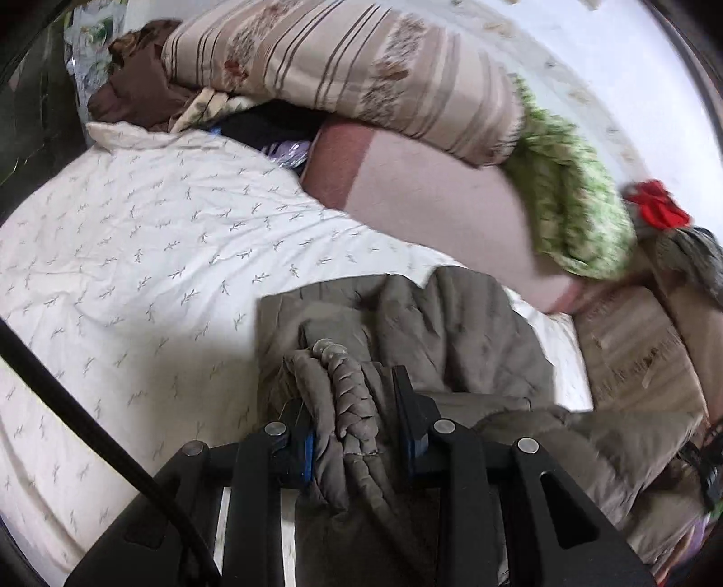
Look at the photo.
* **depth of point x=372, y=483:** 8 cm.
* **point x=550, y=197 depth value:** 49 cm.
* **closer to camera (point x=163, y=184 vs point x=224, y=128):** Point x=163, y=184.
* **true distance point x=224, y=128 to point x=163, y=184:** 19 cm.
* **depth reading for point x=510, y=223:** 54 cm.
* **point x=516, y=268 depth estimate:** 59 cm.
